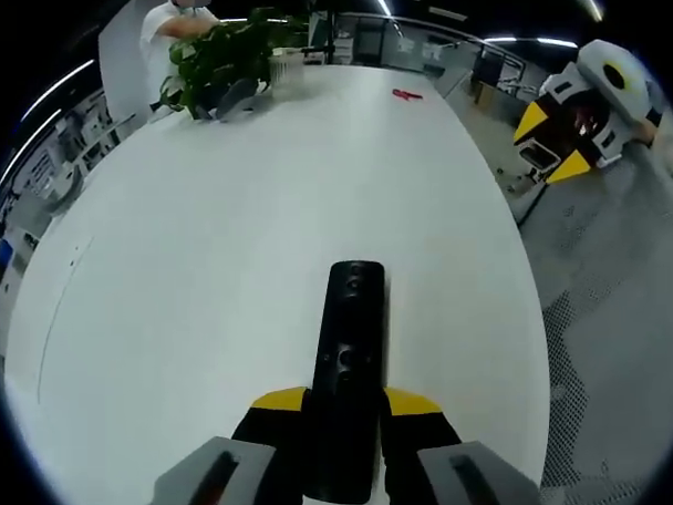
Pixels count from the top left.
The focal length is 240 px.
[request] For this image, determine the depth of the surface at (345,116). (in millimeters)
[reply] 381 millimeters.
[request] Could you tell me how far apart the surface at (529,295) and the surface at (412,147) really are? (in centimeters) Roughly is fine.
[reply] 25 centimeters.
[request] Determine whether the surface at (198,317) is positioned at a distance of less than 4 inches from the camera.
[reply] No.
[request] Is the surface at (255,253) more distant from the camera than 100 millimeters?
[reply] Yes.
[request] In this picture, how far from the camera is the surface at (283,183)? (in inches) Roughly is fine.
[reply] 10 inches.
